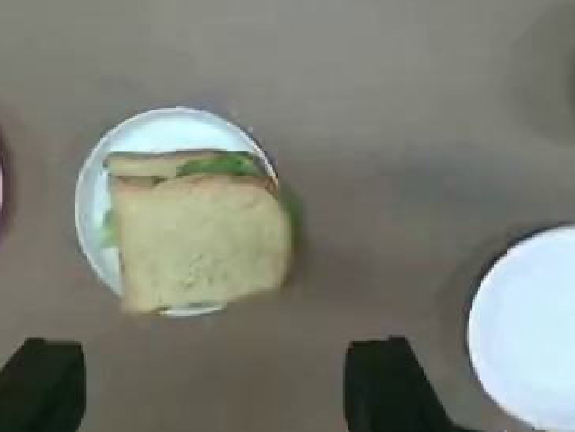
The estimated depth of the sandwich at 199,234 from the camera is 49.8 cm.
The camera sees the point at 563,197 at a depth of 54.3 cm.
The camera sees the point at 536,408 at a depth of 57.2 cm.
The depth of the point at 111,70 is 53.4 cm.
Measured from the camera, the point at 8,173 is 55.7 cm away.
